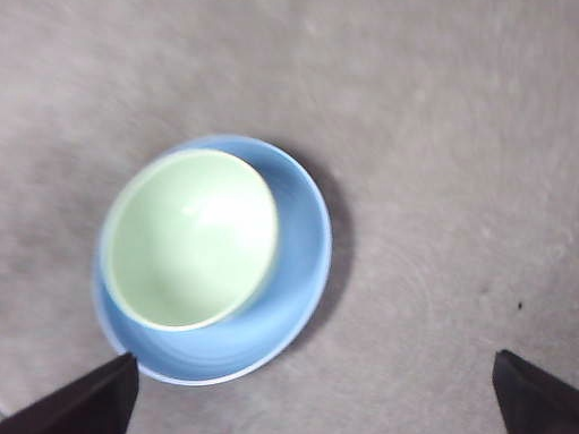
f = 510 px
The horizontal offset in the image from the tool tip to the green bowl at pixel (192, 227) is 101 mm left.
The left/right displacement of the blue plate at pixel (214, 354) relative to the tool tip is 76 mm left.
The blue plate at pixel (214, 354) lies ahead of the gripper tips, along the gripper axis, by 223 mm.
Projected onto the approach axis, the distance from the fingertips to the green bowl at pixel (192, 227) comes to 288 mm.
